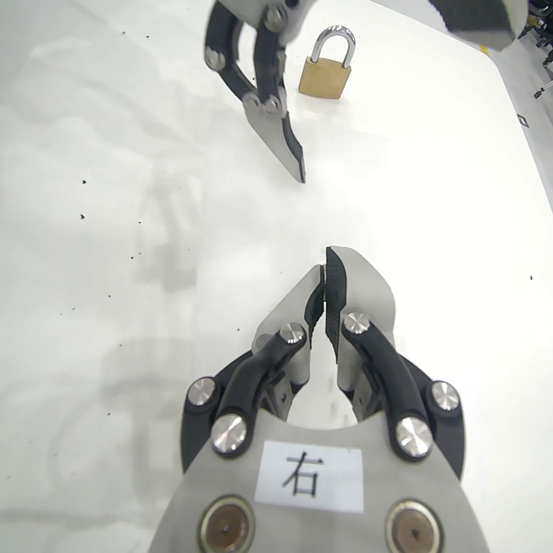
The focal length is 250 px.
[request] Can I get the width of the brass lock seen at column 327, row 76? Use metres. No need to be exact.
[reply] It's about 0.04 m across.
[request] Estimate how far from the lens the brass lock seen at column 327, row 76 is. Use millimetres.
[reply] It's 240 mm away.
